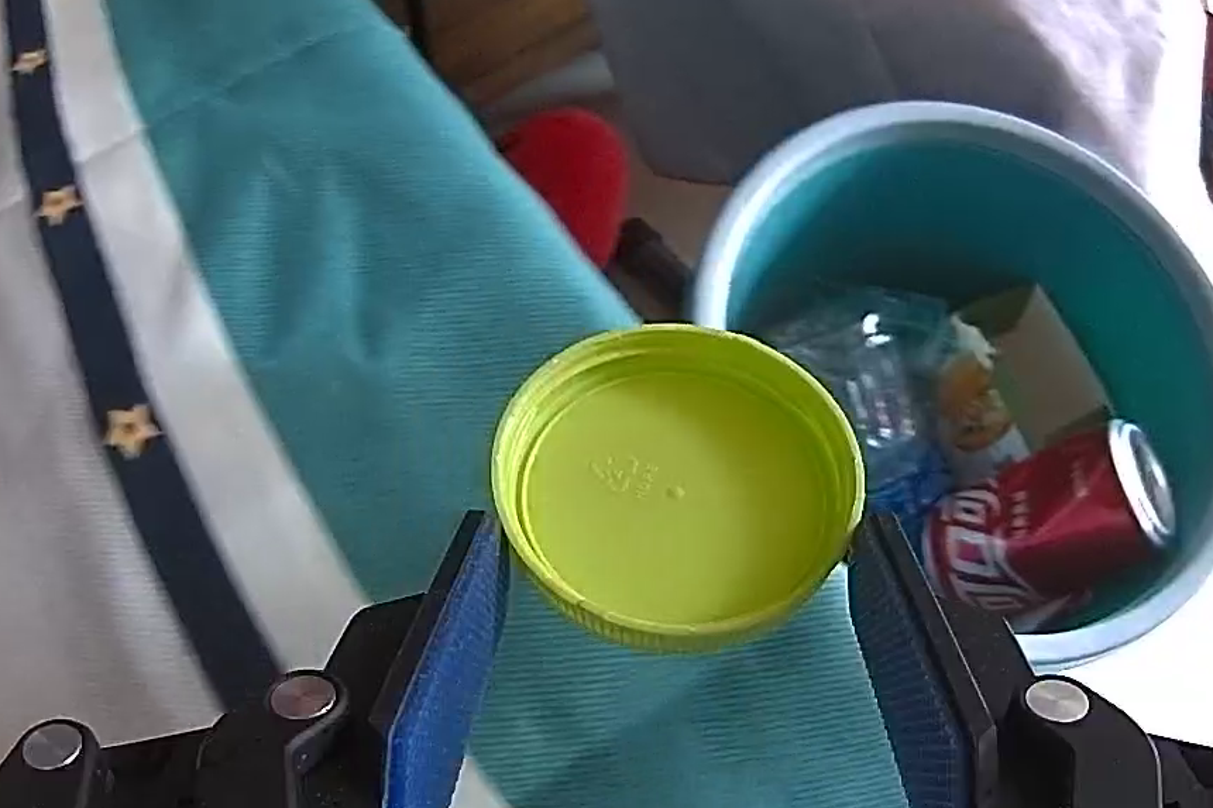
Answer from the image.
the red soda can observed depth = 30.0 cm
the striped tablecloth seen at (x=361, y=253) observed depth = 23.5 cm
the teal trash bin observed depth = 33.0 cm
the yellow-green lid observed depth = 12.9 cm
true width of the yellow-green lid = 5.5 cm
